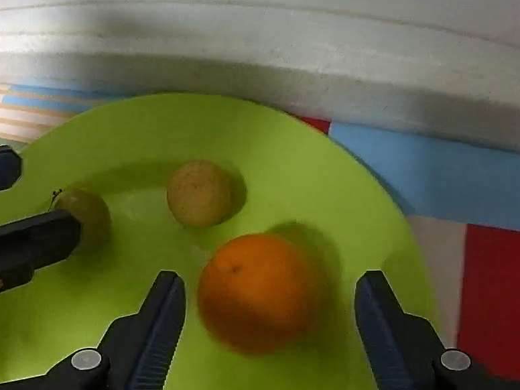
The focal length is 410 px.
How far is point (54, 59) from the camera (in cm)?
19.0
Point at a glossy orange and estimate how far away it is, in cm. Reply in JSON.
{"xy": [260, 293], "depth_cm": 11.9}
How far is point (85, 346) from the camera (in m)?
0.143
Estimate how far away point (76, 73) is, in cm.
19.4
